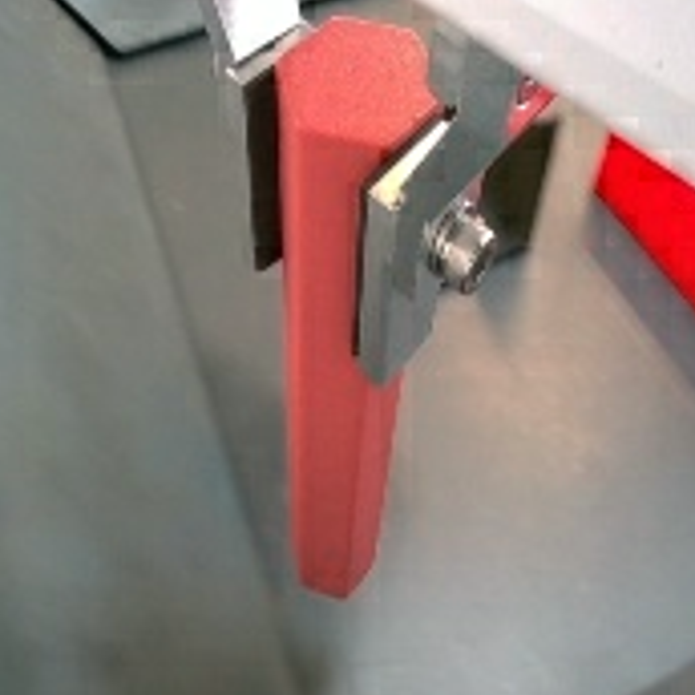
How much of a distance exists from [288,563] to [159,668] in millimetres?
95

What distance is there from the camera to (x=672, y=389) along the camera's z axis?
36.8 centimetres

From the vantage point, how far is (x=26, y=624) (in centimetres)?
19.2

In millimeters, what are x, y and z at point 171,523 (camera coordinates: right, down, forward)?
(-76, 57, 266)

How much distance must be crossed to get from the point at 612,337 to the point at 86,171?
13.04 inches

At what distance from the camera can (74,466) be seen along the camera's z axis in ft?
0.804

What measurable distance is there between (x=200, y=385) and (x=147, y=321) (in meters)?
0.040

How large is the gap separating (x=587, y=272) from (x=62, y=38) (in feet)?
1.343

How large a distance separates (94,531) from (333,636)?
0.379ft

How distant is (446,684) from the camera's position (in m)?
0.277

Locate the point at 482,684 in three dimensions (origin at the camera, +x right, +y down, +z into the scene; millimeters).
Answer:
(60, 113, 278)

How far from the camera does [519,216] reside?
418 mm

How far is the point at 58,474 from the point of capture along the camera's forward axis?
9.32 inches

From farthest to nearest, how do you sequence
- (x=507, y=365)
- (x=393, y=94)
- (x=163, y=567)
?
1. (x=507, y=365)
2. (x=163, y=567)
3. (x=393, y=94)

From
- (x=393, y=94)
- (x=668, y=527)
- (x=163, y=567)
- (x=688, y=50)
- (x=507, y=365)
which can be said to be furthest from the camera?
(x=507, y=365)

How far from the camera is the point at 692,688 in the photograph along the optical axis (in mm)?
264

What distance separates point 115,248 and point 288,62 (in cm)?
26.4

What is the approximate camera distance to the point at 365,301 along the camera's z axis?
131 millimetres

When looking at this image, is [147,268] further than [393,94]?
Yes

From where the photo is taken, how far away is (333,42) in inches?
5.36

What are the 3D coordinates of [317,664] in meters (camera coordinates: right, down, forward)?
(-0.014, 0.108, 0.280)

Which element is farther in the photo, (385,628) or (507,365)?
(507,365)

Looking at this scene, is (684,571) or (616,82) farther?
(684,571)
